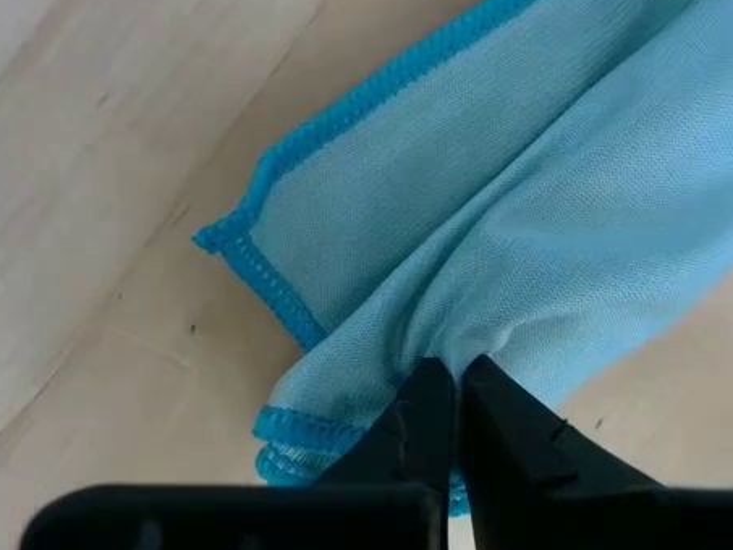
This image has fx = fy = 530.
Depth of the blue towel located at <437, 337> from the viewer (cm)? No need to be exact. Around 11cm.
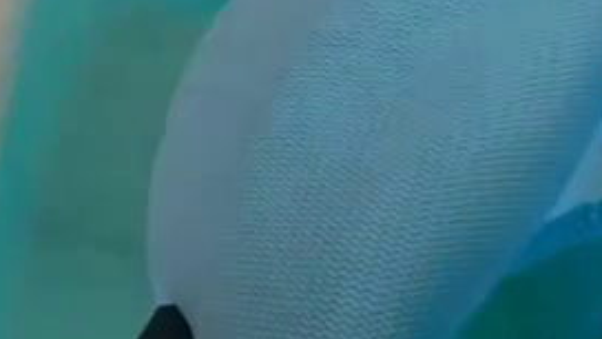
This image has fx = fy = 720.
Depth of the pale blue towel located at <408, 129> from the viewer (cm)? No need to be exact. Around 9cm.
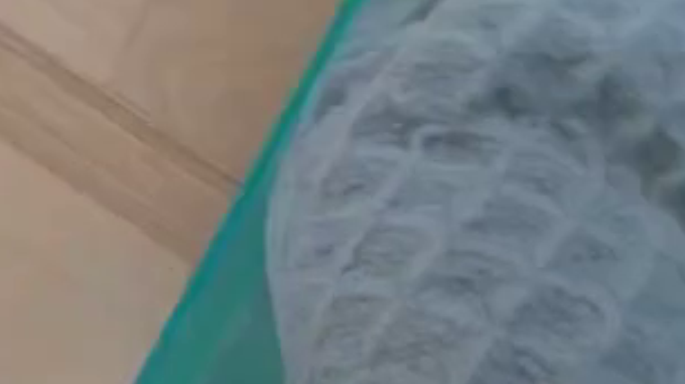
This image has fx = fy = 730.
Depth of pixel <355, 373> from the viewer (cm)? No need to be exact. Around 7cm.
